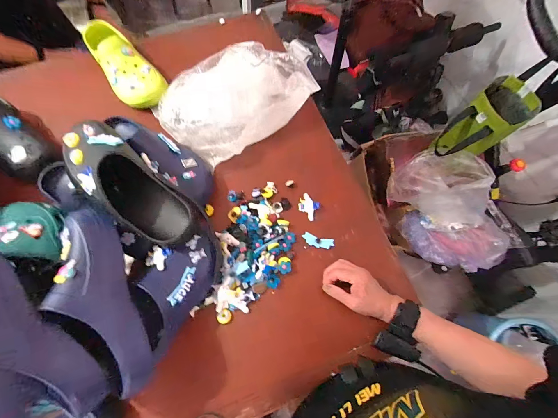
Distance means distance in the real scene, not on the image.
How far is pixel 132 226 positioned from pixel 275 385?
350 mm

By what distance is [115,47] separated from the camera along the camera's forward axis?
626mm

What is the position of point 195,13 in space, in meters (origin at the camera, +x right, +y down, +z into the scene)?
(-0.643, -1.523, 2.076)

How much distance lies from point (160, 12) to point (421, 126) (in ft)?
7.519

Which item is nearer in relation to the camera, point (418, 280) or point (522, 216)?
point (522, 216)

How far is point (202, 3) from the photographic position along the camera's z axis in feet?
6.617

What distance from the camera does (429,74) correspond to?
0.993 meters

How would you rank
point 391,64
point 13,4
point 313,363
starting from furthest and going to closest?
point 391,64
point 13,4
point 313,363

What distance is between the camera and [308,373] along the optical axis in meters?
0.447

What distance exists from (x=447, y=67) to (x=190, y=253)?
1.426 metres

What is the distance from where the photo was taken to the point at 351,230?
54.2 centimetres

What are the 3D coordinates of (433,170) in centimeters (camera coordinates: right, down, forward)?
(45.5, -11.4, 77.2)

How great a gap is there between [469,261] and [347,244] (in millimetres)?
570

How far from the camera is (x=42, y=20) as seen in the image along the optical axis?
89.7 centimetres

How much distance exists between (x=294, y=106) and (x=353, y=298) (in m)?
0.421

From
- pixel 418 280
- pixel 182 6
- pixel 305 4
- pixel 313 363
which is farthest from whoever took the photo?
pixel 182 6

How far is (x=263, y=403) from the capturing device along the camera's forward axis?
17.26 inches

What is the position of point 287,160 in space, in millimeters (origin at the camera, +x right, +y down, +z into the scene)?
(21, -113, 615)

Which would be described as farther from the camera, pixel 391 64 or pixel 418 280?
pixel 418 280

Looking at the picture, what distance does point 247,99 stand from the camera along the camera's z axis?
562 millimetres

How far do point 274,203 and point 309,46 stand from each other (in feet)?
4.750

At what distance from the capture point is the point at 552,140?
0.817 metres

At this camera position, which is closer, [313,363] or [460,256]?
[313,363]
